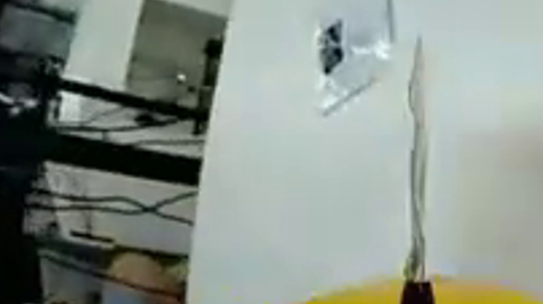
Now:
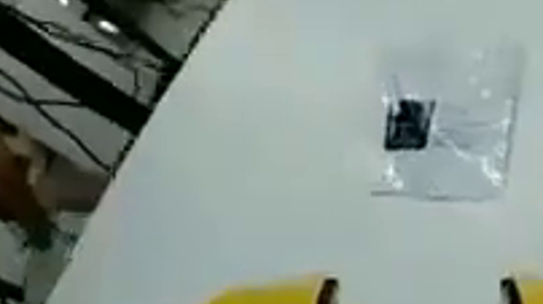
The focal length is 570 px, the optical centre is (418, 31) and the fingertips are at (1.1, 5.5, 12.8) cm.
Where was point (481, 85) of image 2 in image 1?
out of view
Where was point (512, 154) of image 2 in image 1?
[394, 28]
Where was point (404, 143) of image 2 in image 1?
[332, 65]
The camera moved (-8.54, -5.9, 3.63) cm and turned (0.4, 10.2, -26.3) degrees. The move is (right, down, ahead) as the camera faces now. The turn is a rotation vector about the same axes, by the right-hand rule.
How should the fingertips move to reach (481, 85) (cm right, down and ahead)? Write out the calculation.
In image 1: out of view, so can't triangulate
Depth ≈ 22.6 cm
Right of the camera = (x − centre x) × depth / focal length = (481 − 418) × 22.6 / 570 = 2.5 cm
Down from the camera = (y − centre y) × depth / focal length = (85 − 31) × 22.6 / 570 = 2.1 cm
Offset = (right, down, depth) − fingertips = (2.5, 2.1, 22.6) − (1.1, 5.5, 12.8) = (1.4, -3.4, 9.8) cm
Is that point where the fingertips would close? no
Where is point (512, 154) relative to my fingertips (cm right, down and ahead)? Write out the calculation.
In image 1: (394, 28)
Lens distortion: small
With the camera's turn undone = (394, 28) rotated by (-0.4, -10.2, 26.3) degrees = (297, -2)
Shift in x = 297 − 512 = -215 px
Pixels from centre = 297 − 418 = -121 px
Depth = (focal length × move right − pixels from centre × move ahead) / shift = (570 × (-8.54) − (-121) × 3.63) / (-215) = (-4867.8 − (-439.23)) / (-215) = -4428.57 / (-215) = 20.6 cm
Right of the camera ≈ 3.5 cm
Down from the camera ≈ 4.6 cm
Offset = (right, down, depth) − fingertips = (3.5, 4.6, 20.6) − (1.1, 5.5, 12.8) = (2.4, -0.9, 7.8) cm
Is that point where the fingertips would close? no
